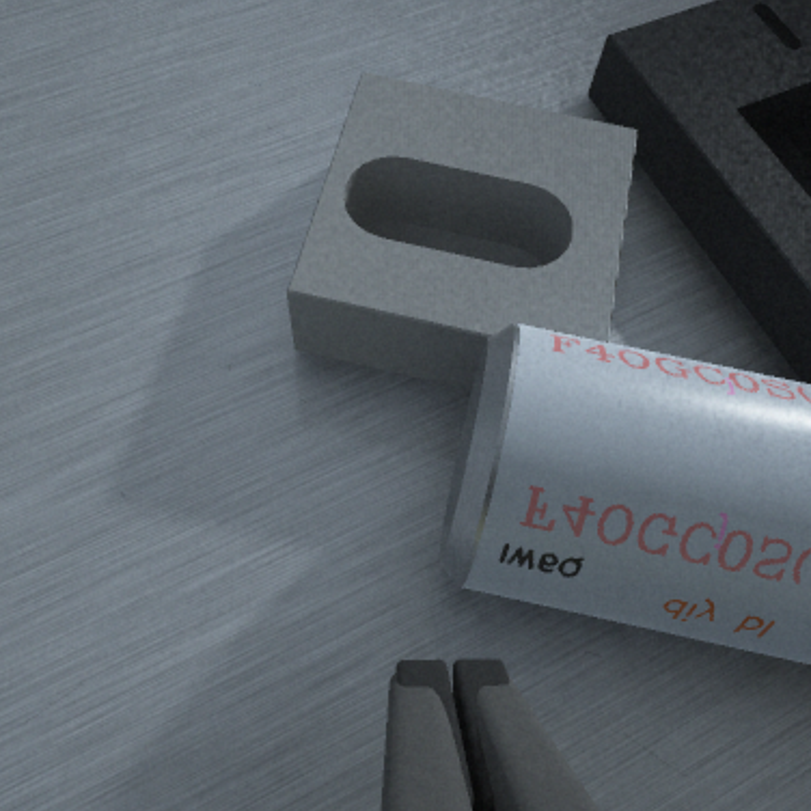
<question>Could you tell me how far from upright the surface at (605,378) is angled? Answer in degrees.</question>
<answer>72 deg.</answer>
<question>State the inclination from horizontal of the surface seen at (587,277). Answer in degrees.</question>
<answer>0 deg.</answer>
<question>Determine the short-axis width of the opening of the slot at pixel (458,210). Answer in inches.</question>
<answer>1.0 inches.</answer>
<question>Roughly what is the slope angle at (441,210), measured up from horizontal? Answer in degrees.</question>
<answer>90 deg.</answer>
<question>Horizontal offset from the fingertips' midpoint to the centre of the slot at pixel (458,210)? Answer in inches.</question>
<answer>4.5 inches.</answer>
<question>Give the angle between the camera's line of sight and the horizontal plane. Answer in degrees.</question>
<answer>64 deg.</answer>
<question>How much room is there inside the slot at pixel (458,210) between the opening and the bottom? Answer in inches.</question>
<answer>0.9 inches.</answer>
